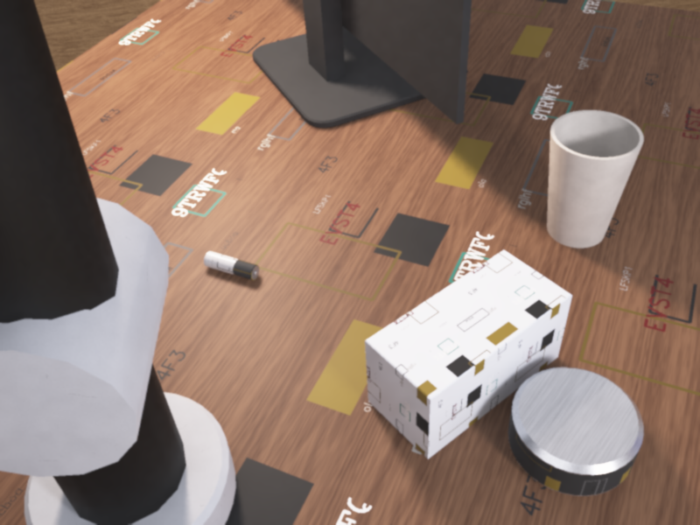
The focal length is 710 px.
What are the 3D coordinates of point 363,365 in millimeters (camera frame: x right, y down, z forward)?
(11, 81, 556)

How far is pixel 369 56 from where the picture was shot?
90.7cm

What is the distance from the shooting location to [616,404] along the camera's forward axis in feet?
1.563

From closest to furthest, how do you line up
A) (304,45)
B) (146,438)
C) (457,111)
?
(146,438) → (457,111) → (304,45)

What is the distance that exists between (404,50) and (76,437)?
1.670ft

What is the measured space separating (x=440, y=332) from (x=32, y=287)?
0.272 meters

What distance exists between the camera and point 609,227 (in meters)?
0.660

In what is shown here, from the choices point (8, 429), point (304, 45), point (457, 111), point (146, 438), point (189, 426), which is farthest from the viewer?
point (304, 45)

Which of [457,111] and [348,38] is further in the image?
[348,38]

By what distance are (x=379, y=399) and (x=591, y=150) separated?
304mm

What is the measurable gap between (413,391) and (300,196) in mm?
313

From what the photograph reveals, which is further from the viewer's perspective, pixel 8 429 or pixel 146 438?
pixel 146 438

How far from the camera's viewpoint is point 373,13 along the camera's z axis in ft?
2.447

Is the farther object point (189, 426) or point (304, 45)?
point (304, 45)

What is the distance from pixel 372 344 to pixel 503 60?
554 mm

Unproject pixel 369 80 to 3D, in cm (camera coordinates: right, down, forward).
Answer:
(2.4, -22.2, 86.3)

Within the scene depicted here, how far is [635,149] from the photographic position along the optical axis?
0.570 metres

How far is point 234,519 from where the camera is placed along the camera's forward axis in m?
0.468

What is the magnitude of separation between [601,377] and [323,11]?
52.2cm

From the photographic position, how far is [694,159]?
0.729m

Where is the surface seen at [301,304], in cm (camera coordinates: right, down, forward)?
(-4.2, 3.6, 60.7)

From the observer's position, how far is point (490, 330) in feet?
1.586

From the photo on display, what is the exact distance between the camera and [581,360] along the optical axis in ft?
1.799
